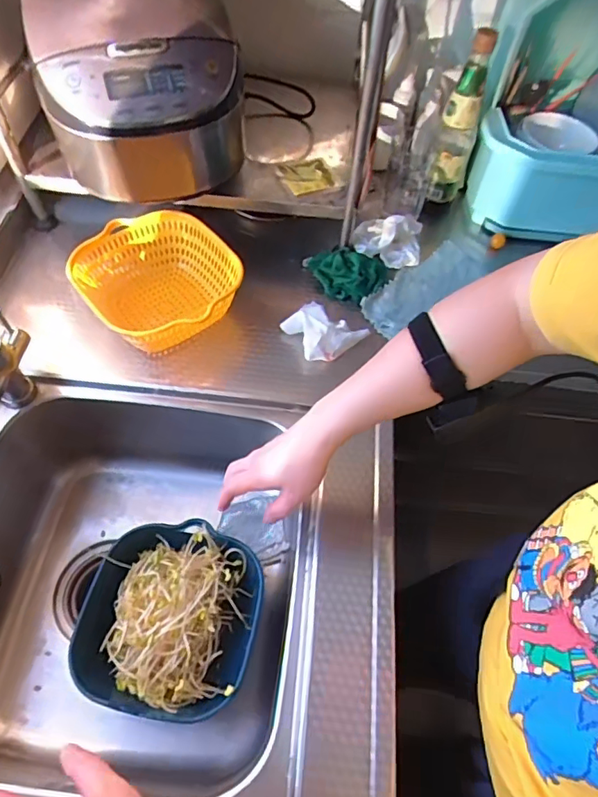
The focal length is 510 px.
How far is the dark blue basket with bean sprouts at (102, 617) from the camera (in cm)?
64.7
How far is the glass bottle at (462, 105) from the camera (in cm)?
78.0
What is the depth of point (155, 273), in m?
0.66
